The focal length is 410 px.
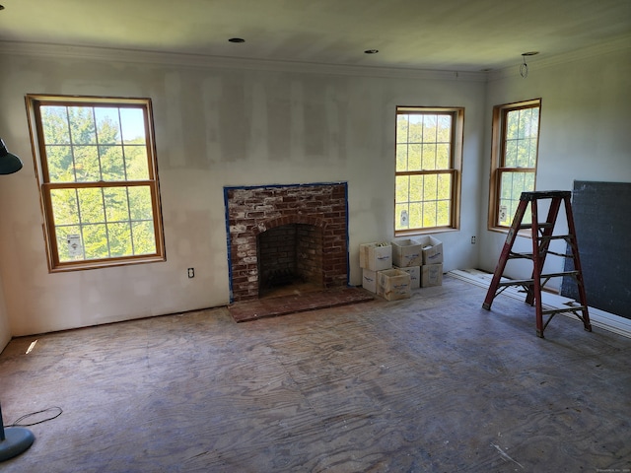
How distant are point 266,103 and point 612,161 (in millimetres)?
3859

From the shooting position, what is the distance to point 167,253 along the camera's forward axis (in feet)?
15.3

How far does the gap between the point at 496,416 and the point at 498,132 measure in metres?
4.37

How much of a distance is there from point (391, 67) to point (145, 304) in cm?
420

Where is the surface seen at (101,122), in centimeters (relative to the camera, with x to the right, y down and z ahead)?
(-226, -120, 433)

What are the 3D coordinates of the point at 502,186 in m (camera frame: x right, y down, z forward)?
(2.73, -0.73, 5.98)

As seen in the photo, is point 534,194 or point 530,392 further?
point 534,194

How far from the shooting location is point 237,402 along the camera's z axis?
3.03m

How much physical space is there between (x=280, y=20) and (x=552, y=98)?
355 cm

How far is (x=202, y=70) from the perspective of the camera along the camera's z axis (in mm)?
4508

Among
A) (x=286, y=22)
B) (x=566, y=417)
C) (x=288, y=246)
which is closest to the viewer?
(x=566, y=417)

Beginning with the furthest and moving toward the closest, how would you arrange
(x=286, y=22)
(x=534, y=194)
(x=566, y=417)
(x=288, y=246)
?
(x=288, y=246) > (x=534, y=194) > (x=286, y=22) > (x=566, y=417)

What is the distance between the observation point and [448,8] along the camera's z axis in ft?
10.3

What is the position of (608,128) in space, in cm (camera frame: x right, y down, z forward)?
(315, -116, 440)

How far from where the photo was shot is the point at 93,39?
381 cm

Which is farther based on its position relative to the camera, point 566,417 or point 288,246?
point 288,246

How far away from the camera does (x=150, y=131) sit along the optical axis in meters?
4.45

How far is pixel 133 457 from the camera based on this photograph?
97.7 inches

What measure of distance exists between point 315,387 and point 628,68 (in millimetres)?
4397

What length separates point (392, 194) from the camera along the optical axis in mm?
5699

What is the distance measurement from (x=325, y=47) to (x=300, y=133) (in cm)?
111

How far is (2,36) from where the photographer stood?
3.64m
